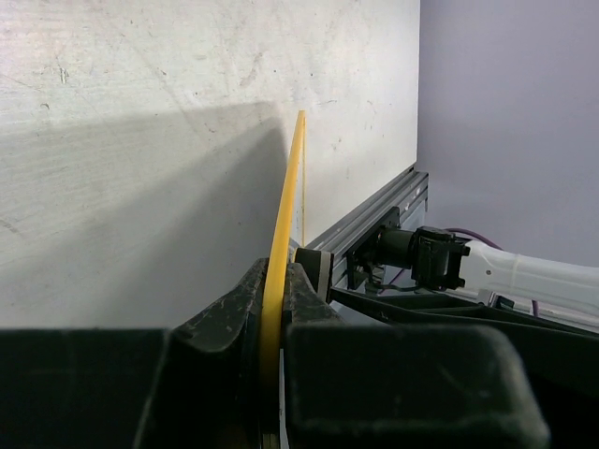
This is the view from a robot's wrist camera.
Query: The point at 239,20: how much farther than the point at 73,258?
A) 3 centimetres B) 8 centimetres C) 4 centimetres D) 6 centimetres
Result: B)
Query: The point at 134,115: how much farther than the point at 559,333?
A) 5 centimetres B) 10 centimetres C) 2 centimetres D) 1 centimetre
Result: B)
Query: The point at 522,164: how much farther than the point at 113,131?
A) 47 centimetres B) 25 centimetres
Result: A)
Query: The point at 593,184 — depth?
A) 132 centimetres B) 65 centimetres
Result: B)
